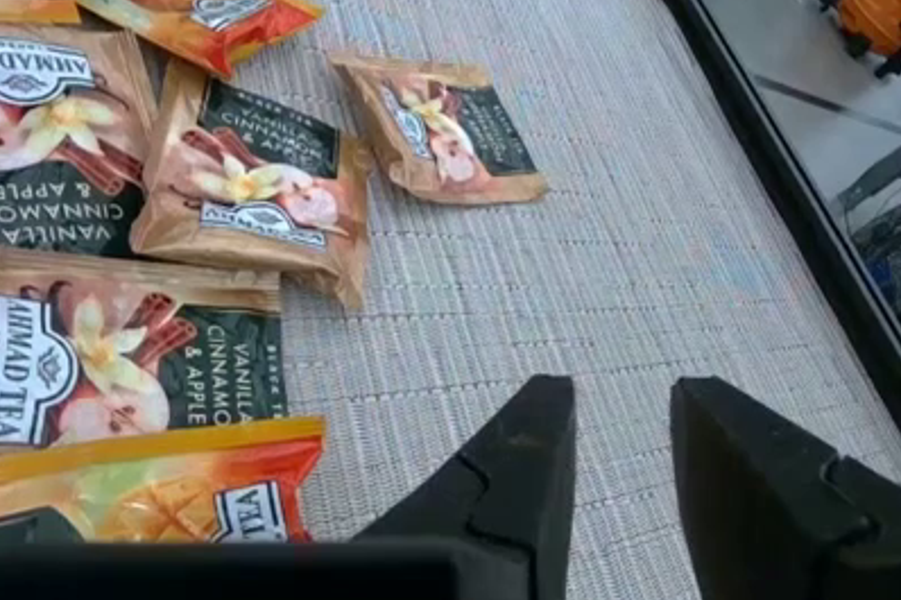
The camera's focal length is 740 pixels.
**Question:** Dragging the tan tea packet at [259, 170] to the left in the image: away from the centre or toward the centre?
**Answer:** away from the centre

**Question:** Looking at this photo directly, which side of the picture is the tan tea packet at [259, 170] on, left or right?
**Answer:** left

